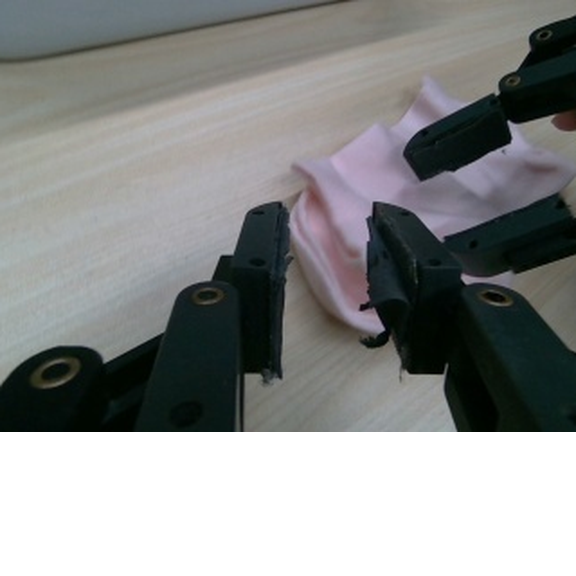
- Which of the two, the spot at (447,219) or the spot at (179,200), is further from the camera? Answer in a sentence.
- It's the spot at (447,219).
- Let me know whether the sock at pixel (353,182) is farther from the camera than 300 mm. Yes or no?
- No.
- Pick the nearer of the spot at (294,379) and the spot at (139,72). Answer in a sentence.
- The nearer one is the spot at (294,379).
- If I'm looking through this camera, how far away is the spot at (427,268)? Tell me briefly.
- Estimated at 73 mm.
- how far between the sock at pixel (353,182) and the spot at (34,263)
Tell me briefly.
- Roughly 127 mm.
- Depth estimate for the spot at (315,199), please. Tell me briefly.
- Roughly 163 mm.
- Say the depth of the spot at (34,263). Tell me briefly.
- Estimated at 129 mm.
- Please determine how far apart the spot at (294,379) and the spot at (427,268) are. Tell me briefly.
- 77 mm or so.
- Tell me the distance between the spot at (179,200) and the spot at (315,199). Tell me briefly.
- Around 55 mm, point to point.
